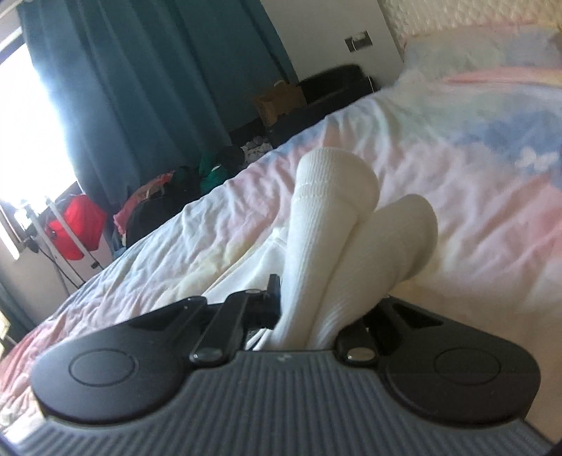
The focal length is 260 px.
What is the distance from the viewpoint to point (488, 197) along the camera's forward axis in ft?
0.72

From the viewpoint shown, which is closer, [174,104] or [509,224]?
[509,224]

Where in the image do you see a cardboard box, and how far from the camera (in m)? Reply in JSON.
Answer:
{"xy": [281, 102], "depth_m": 1.410}

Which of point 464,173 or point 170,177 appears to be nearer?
point 464,173

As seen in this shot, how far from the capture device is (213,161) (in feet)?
3.90

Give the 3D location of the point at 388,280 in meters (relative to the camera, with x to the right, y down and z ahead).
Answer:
(0.034, 0.020, 0.080)

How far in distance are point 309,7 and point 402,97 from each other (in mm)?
1128

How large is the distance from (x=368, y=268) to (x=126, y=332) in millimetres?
75

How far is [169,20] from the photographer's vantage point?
1165 mm

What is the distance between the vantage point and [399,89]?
0.65m

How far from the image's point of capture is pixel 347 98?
112.2 cm

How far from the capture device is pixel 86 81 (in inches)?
40.26

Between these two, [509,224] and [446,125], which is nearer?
[509,224]

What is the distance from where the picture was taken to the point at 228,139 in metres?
1.53

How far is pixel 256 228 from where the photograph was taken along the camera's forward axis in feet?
1.27

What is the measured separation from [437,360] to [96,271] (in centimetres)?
140.6

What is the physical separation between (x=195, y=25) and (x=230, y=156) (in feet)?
3.32

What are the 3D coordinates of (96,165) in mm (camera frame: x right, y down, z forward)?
(-1068, -308, 1173)
